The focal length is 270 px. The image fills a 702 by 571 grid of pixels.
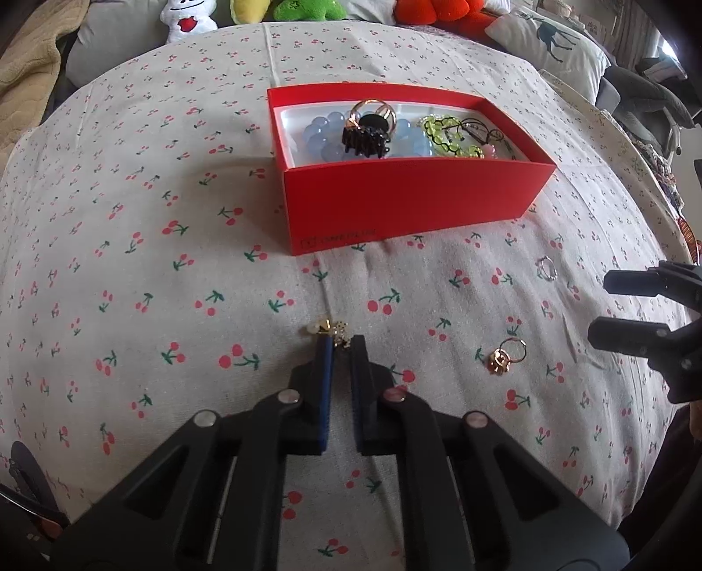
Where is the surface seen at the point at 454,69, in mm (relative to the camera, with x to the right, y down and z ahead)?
(187, -336, 311)

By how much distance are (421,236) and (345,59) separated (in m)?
0.28

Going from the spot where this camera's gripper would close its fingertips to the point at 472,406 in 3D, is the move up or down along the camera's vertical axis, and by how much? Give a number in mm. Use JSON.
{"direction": "down", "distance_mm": 27}

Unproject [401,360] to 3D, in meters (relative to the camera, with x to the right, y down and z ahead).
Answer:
(0.029, 0.038, 0.118)

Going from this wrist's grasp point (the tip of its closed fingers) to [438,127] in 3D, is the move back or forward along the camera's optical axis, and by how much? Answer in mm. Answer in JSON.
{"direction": "forward", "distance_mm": 26}

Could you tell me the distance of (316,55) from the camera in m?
0.27

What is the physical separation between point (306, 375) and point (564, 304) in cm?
17.4

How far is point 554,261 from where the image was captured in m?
0.15

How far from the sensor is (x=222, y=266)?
0.13 m

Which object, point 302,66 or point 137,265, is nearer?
point 137,265

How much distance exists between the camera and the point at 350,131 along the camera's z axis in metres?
0.11

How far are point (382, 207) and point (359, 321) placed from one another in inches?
2.19

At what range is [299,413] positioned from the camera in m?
0.07

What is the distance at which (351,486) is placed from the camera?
0.280 feet

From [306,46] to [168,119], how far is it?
215 millimetres

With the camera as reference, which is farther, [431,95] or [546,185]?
[546,185]

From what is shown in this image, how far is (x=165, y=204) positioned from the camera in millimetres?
145

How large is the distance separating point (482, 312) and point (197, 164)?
0.686 feet

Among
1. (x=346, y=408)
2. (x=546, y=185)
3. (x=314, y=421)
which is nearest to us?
(x=314, y=421)

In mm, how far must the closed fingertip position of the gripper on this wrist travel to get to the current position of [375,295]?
32

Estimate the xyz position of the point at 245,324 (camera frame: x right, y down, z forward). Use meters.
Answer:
(-0.043, 0.022, 0.118)

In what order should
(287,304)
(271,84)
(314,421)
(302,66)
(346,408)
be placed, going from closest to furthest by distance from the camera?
(314,421)
(346,408)
(287,304)
(271,84)
(302,66)

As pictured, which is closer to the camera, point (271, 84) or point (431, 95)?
point (431, 95)

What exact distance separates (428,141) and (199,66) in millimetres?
322

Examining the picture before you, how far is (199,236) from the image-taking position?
0.14 metres

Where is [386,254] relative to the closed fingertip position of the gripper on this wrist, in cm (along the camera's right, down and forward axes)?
(2.6, -4.7, 1.6)

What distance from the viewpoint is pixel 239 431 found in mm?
66
